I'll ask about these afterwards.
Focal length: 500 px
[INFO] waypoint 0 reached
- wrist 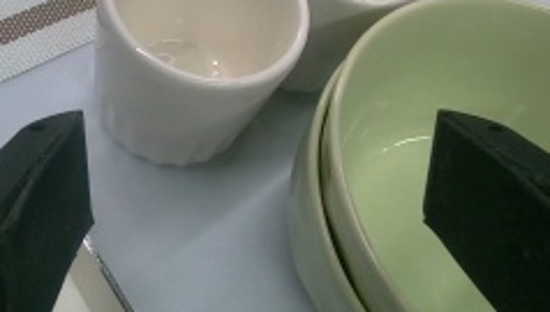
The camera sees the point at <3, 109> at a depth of 17cm.
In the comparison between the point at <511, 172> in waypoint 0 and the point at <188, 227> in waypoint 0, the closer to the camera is the point at <511, 172> in waypoint 0.
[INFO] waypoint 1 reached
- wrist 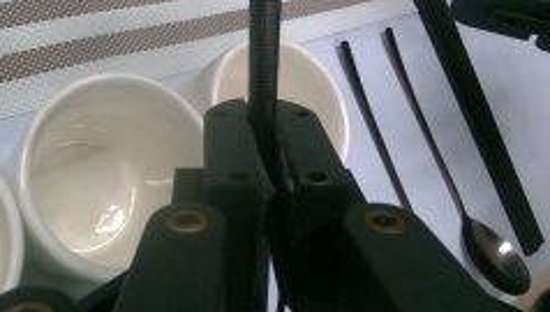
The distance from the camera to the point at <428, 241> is 7cm.
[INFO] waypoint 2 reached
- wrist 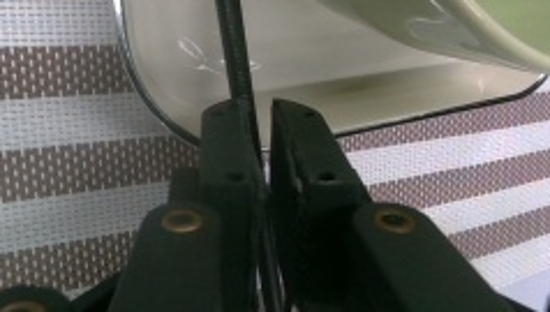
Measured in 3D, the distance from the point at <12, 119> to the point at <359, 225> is 8cm.
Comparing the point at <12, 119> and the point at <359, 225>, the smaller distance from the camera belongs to the point at <359, 225>.
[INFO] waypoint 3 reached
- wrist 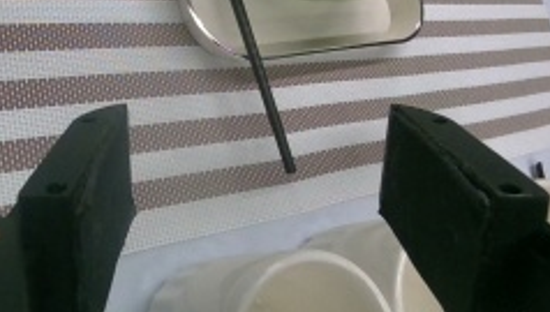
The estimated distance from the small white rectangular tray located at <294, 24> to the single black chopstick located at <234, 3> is 5cm.
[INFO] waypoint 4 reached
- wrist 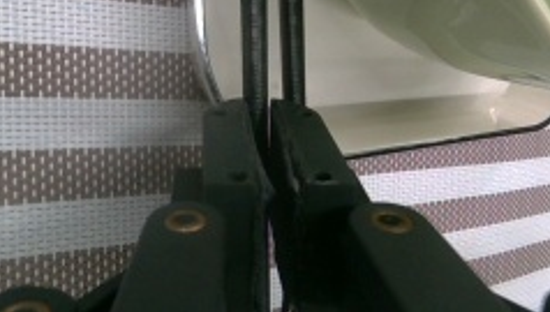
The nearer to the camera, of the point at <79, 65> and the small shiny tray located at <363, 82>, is the point at <79, 65>.
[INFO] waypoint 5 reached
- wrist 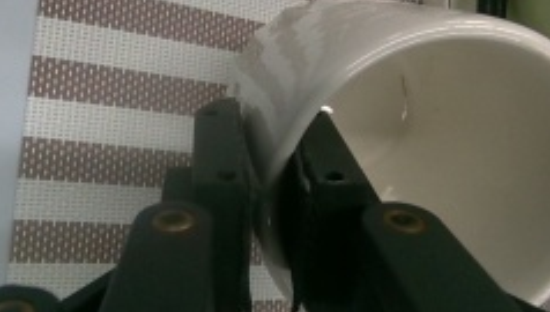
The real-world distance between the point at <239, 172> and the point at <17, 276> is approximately 9cm.
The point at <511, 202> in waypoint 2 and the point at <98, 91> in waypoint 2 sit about 16cm from each other.
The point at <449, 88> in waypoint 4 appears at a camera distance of 17cm.
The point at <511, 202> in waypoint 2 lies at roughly 20cm from the camera.
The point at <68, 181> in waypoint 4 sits 11cm from the camera.
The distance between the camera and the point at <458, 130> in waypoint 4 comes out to 16cm.
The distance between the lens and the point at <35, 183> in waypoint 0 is 7cm.
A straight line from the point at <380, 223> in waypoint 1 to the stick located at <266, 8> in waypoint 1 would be 4cm long.
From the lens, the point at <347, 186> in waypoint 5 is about 8cm away.
